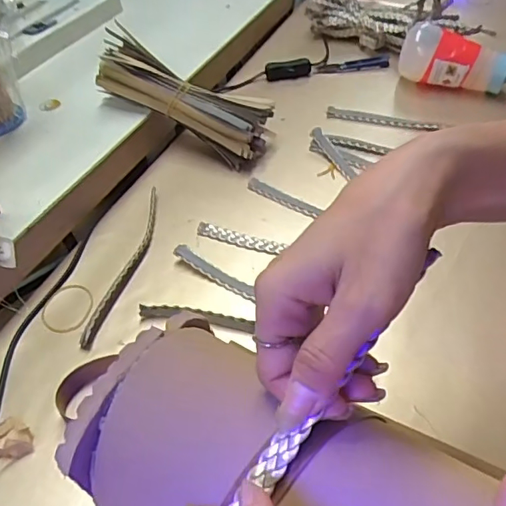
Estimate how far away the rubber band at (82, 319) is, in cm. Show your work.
Endpoints: (87, 287), (49, 331)
Real span ≈ 4.9 cm
Apparent span = √((87 − 49)² + (331 − 287)²) = 58 px
Focal length ≈ 510 px
Distance from the camera = focal length × real span ÷ apparent span = 510 × 4.9 ÷ 58 = 43.1 cm
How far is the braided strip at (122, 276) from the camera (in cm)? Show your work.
Endpoints: (157, 194), (82, 350)
Real span ≈ 15.6 cm
Apparent span = √((157 − 82)² + (350 − 194)²) = 173 px
Distance from the camera = focal length × real span ÷ apparent span = 510 × 15.6 ÷ 173 = 46.0 cm
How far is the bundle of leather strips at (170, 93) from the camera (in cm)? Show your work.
Endpoints: (100, 55), (265, 143)
Real span ≈ 20.8 cm
Apparent span = √((265 − 100)² + (143 − 55)²) = 187 px
Distance from the camera = focal length × real span ÷ apparent span = 510 × 20.8 ÷ 187 = 56.7 cm
